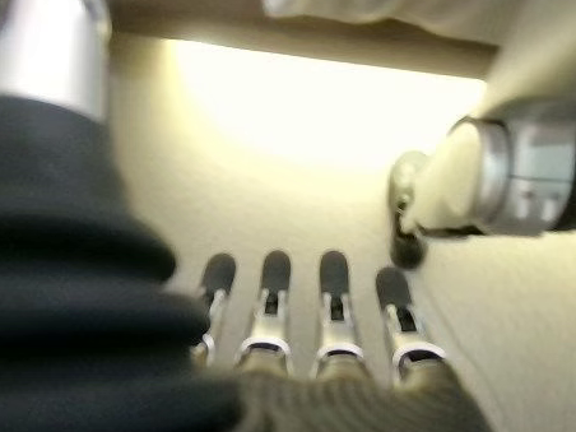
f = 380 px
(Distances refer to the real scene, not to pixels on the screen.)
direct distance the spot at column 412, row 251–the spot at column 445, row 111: 8.2 inches.
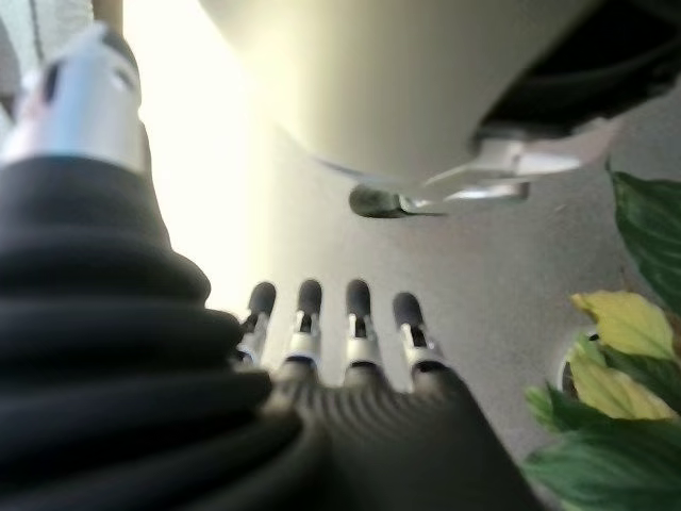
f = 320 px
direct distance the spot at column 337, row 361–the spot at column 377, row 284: 6.9 inches.
